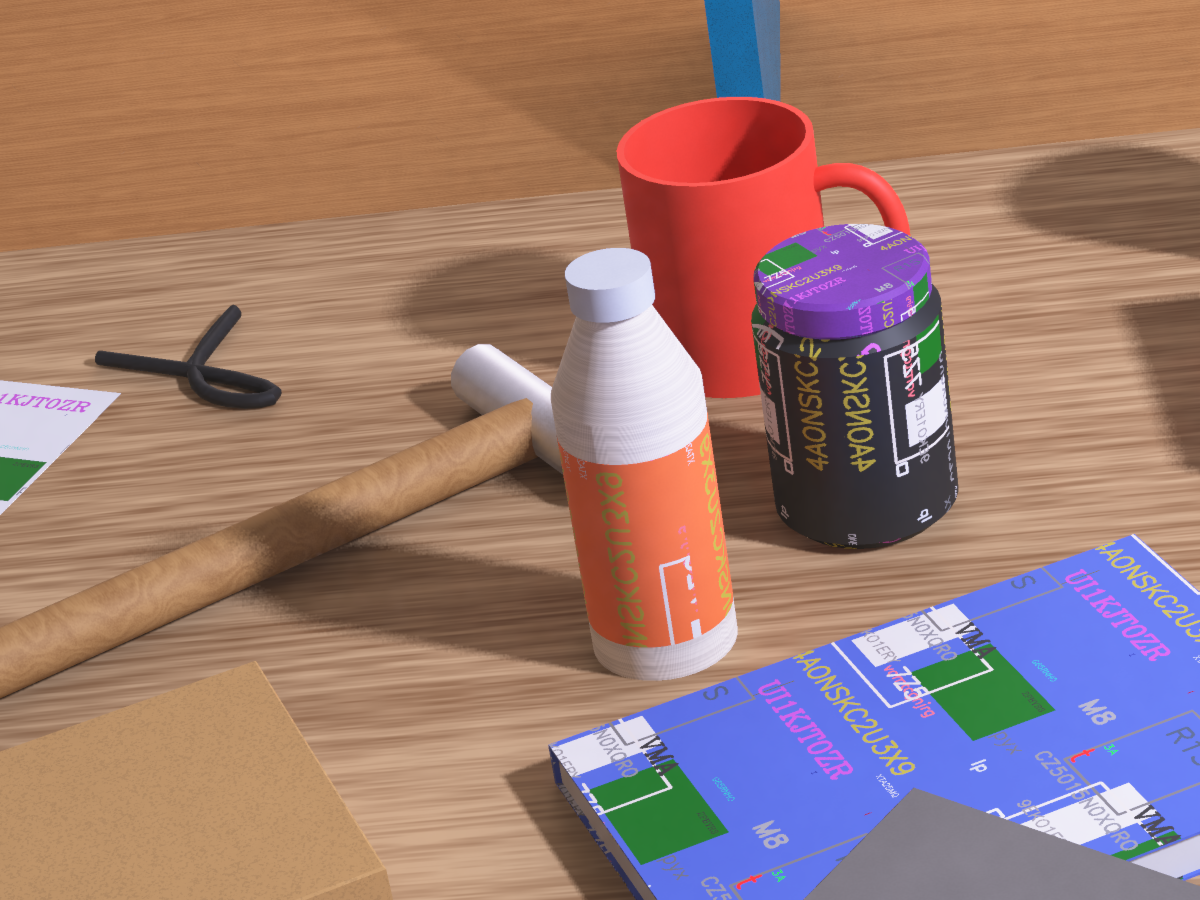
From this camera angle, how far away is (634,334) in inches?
42.12

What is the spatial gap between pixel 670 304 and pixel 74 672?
11.40 inches

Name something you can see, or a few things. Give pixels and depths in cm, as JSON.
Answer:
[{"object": "mug", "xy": [726, 217], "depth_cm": 125.0}]

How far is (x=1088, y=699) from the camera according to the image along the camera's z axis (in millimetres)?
1055

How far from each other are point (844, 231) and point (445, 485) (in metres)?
0.196

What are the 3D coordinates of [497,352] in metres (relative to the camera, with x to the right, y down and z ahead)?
(-0.043, -0.041, 1.305)

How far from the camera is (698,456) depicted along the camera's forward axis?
1.093 meters

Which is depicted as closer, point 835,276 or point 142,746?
point 142,746

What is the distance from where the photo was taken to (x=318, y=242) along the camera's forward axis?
147.2 centimetres

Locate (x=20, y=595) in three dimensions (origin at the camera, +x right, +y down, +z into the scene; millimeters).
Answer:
(-233, 59, 1240)

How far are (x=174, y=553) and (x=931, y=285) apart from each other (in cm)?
31.1

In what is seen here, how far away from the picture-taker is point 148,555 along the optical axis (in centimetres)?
125.3

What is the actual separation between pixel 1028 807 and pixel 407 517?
1.104 ft

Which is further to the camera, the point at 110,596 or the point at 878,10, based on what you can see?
the point at 878,10

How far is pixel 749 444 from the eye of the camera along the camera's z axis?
1.261m

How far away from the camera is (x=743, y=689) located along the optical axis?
3.568 ft

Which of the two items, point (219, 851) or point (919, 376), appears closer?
point (219, 851)

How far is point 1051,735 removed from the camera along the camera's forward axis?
104.1 cm
